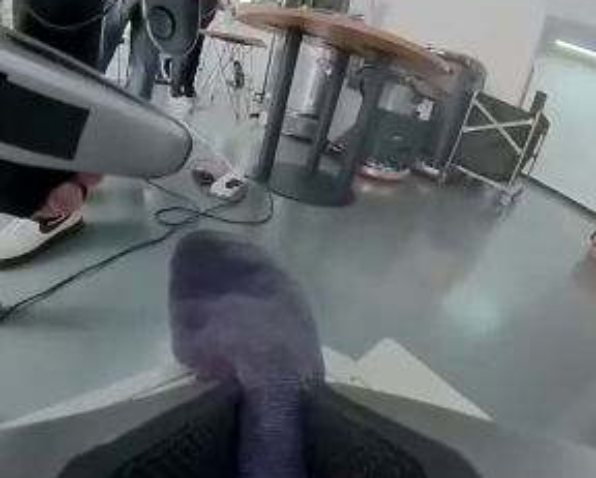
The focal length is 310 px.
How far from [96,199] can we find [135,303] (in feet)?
1.822

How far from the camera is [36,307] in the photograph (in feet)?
1.738

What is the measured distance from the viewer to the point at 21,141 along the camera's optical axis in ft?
0.238

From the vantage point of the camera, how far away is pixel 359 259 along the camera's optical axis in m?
1.087

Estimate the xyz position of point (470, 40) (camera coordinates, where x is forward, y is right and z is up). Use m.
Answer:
(2.587, 1.750, 1.935)

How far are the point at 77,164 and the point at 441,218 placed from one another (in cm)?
184.3

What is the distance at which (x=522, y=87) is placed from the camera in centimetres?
239.7

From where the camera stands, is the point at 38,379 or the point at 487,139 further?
the point at 487,139

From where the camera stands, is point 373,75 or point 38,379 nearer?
point 38,379

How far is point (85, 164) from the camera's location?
0.091m

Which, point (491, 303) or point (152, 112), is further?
point (491, 303)

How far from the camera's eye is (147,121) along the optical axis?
100 mm

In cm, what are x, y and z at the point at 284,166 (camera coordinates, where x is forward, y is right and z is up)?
(177.6, -7.5, 42.1)

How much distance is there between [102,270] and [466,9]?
12.198 feet

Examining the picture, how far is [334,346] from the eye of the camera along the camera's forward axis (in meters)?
0.711

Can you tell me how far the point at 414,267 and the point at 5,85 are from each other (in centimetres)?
120.0

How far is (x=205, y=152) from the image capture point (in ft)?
5.490

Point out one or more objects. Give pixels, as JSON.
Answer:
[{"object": "cloth", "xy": [249, 394]}]
